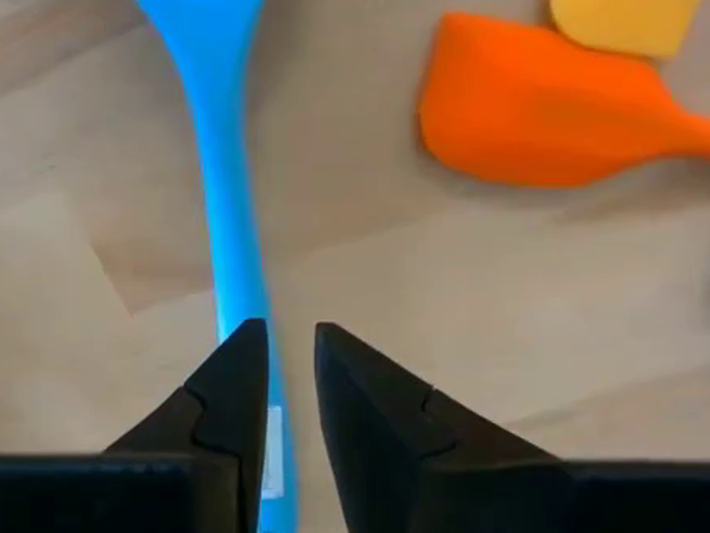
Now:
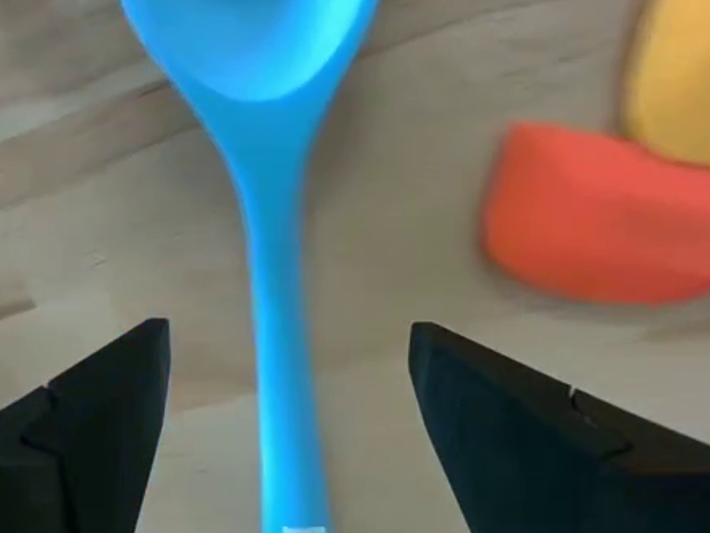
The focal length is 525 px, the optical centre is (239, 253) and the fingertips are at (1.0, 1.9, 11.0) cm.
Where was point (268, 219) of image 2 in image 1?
[215, 113]
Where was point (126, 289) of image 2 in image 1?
[81, 193]
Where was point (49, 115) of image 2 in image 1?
out of view
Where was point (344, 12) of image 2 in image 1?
out of view
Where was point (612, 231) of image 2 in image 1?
[535, 118]
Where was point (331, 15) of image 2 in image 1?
out of view
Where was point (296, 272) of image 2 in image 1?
[245, 167]
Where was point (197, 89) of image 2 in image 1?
out of view
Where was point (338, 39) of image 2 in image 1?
out of view
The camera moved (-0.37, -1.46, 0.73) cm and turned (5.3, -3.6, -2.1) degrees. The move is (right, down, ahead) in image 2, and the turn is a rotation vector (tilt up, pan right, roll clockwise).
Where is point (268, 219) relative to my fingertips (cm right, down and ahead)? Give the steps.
Same point in image 1: (215, 113)
Lens distortion: small
Without the rotation = (215, 113) rotated by (-5.3, 3.6, 2.1) degrees = (252, 164)
Shift in y = 164 − 219 = -55 px
Pixels from centre = 164 − 253 = -89 px
Depth = (focal length × move down − pixels from centre × move ahead) ÷ shift = (525 × (-1.46) − (-89) × 0.73) ÷ (-55) = (-766.5 − (-64.97)) ÷ (-55) = -701.53 ÷ (-55) = 12.8 cm
Right of the camera = (x − centre x) × depth ÷ focal length = (268 − 239) × 12.8 ÷ 525 = 0.7 cm
Down from the camera = (y − centre y) × depth ÷ focal length = (219 − 253) × 12.8 ÷ 525 = -0.8 cm
From the fingertips = (right, down, depth) − fingertips = (0.7, -0.8, 12.8) − (1.0, 1.9, 11.0) = (-0.3, -2.7, 1.8) cm
Would the fingertips close on that exact spot? no
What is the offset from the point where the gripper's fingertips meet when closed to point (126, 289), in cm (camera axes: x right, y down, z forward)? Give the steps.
Same point in image 1: (81, 193)
Lens distortion: small
Without the rotation = (81, 193) rotated by (-5.3, 3.6, 2.1) degrees = (119, 237)
Shift in y = 237 − 289 = -52 px
Pixels from centre = 237 − 253 = -16 px
Depth = (focal length × move down − pixels from centre × move ahead) ÷ shift = (525 × (-1.46) − (-16) × 0.73) ÷ (-52) = (-766.5 − (-11.68)) ÷ (-52) = -754.82 ÷ (-52) = 14.5 cm
Right of the camera = (x − centre x) × depth ÷ focal length = (126 − 239) × 14.5 ÷ 525 = -3.1 cm
Down from the camera = (y − centre y) × depth ÷ focal length = (289 − 253) × 14.5 ÷ 525 = 1.0 cm
From the fingertips = (right, down, depth) − fingertips = (-3.1, 1.0, 14.5) − (1.0, 1.9, 11.0) = (-4.1, -0.9, 3.5) cm
Would the fingertips close on that exact spot? no
